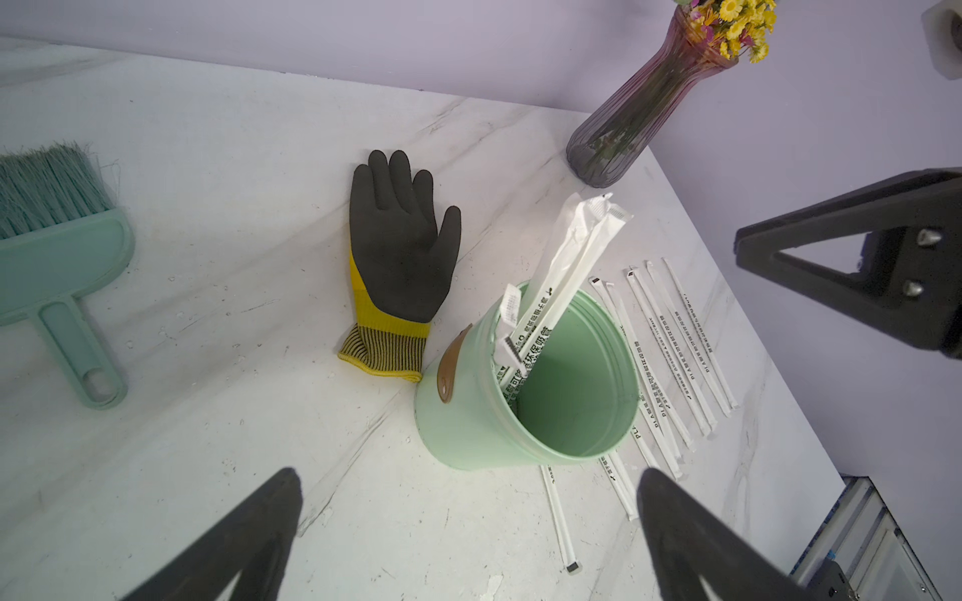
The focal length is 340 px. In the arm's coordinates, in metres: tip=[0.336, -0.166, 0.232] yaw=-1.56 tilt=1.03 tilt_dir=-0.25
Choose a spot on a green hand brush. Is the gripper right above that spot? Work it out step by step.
Green hand brush: pixel (78, 239)
Where the gripper would land: (365, 494)
Error right in the picture ≈ -0.231 m
Error up in the picture ≈ 0.154 m
Picture right, in the arm's axes = (cos(yaw), sin(yaw)) = (cos(-1.56), sin(-1.56)) = (0.011, -1.000)
Picture up, in the arm's axes = (-sin(yaw), cos(yaw)) = (1.000, 0.011)
Move = error right × picture right + error up × picture up = -0.231 × (0.011, -1.000) + 0.154 × (1.000, 0.011) = (0.151, 0.233) m
Target = tip + move = (0.336, -0.166) + (0.151, 0.233) = (0.487, 0.067) m
Distance to move = √(0.151² + 0.233²) = 0.278 m
Lined up (within 0.02 m)? 0.278 ≥ 0.02, so no
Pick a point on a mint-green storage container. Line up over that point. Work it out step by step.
Mint-green storage container: pixel (579, 393)
Where the gripper would land: (365, 494)
Error right in the picture ≈ 0.131 m
Error up in the picture ≈ 0.062 m
Picture right, in the arm's axes = (cos(yaw), sin(yaw)) = (cos(-1.56), sin(-1.56)) = (0.011, -1.000)
Picture up, in the arm's axes = (-sin(yaw), cos(yaw)) = (1.000, 0.011)
Move = error right × picture right + error up × picture up = 0.131 × (0.011, -1.000) + 0.062 × (1.000, 0.011) = (0.063, -0.130) m
Target = tip + move = (0.336, -0.166) + (0.063, -0.130) = (0.399, -0.296) m
Distance to move = √(0.063² + (-0.130)²) = 0.144 m
Already lined up (within 0.02 m)? 0.144 ≥ 0.02, so no
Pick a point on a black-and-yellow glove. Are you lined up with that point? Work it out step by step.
Black-and-yellow glove: pixel (402, 255)
Where the gripper would land: (365, 494)
Error right in the picture ≈ 0.003 m
Error up in the picture ≈ 0.199 m
Picture right, in the arm's axes = (cos(yaw), sin(yaw)) = (cos(-1.56), sin(-1.56)) = (0.011, -1.000)
Picture up, in the arm's axes = (-sin(yaw), cos(yaw)) = (1.000, 0.011)
Move = error right × picture right + error up × picture up = 0.003 × (0.011, -1.000) + 0.199 × (1.000, 0.011) = (0.199, -0.001) m
Target = tip + move = (0.336, -0.166) + (0.199, -0.001) = (0.535, -0.167) m
Distance to move = √(0.199² + (-0.001)²) = 0.199 m
Lined up (within 0.02 m)? 0.199 ≥ 0.02, so no
